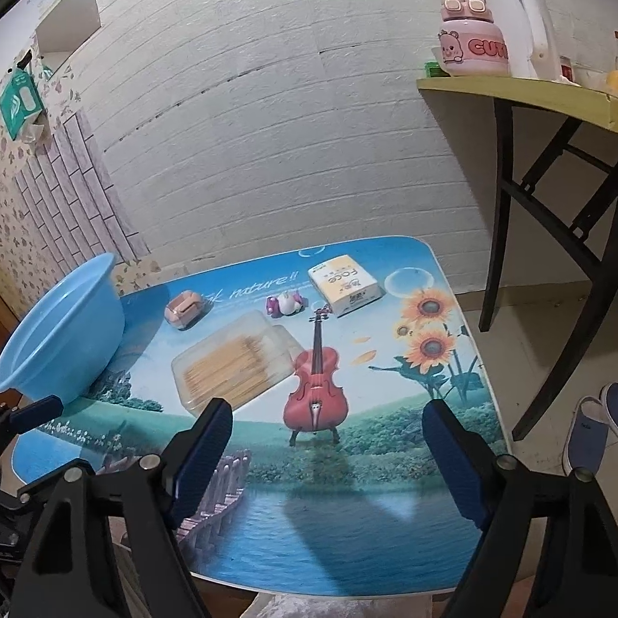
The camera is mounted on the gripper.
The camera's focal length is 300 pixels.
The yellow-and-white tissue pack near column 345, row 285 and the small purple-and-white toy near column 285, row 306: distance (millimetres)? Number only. 60
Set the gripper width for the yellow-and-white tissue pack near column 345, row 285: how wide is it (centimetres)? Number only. 4.8
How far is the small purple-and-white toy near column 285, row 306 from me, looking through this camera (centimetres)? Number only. 27.5
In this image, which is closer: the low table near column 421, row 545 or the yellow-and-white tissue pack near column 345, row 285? low table
